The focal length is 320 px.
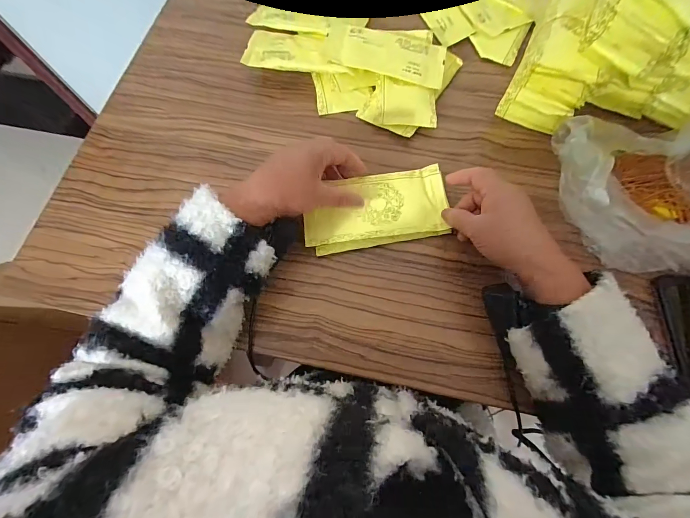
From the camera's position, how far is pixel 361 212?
0.38 m

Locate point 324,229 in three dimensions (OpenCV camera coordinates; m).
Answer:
(-0.024, -0.035, 0.375)

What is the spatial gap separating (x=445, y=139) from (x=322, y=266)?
246 mm

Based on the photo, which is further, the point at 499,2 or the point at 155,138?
the point at 499,2

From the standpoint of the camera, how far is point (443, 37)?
50.1 centimetres

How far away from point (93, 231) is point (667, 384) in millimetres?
614

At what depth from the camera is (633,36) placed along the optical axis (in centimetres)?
32.8

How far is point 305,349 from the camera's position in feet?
1.13

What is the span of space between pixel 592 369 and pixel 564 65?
13.47 inches

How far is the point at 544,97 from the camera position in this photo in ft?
1.32

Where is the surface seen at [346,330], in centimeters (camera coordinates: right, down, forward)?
(0.2, 8.0, 35.2)

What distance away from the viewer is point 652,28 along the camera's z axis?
318 millimetres

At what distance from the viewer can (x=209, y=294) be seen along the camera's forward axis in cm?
27.9

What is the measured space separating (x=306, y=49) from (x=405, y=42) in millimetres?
144

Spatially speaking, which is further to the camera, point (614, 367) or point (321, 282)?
point (321, 282)

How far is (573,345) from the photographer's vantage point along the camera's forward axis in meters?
0.26

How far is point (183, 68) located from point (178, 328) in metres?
0.44

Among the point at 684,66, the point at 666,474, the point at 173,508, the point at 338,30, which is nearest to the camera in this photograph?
the point at 173,508

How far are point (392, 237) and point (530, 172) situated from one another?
0.19 m

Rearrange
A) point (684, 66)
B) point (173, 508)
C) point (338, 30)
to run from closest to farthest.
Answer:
point (173, 508) < point (684, 66) < point (338, 30)

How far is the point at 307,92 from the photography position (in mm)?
474

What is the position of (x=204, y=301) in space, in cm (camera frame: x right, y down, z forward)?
(-12.4, 3.7, 27.9)

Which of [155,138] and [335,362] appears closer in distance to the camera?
[335,362]
